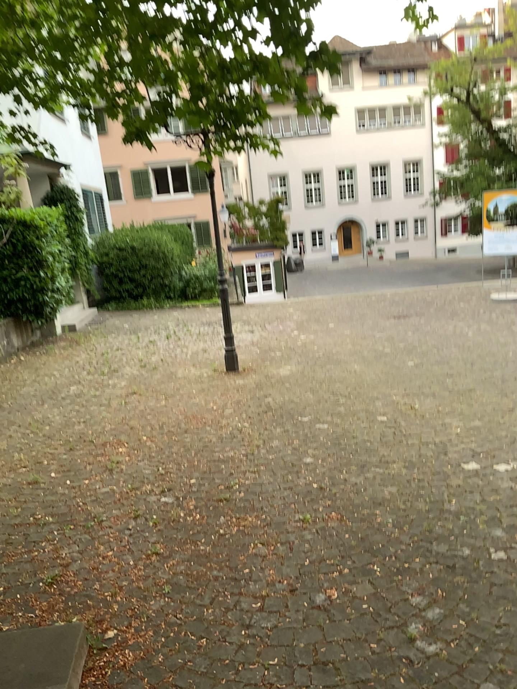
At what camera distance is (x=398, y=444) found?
14.0 ft

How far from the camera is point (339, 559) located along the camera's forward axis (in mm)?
2770

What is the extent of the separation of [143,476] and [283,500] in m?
1.12

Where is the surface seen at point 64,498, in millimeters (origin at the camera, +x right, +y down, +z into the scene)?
(-1290, 1030, 3799)

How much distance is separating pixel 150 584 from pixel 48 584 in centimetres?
53

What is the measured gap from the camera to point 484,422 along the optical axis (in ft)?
14.9

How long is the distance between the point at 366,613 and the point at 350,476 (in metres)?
1.43

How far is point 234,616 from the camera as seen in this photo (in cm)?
242

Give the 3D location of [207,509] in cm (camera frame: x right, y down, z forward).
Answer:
(-32, 100, 346)

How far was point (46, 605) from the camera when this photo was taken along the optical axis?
264 cm

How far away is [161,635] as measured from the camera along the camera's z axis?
2.34 metres

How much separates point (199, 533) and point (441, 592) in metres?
1.32

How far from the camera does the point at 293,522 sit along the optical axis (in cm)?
320

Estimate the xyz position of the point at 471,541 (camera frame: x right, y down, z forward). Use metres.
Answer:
(1.04, 0.98, 2.82)

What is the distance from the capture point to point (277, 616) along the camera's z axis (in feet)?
7.86

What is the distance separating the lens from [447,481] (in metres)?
3.52
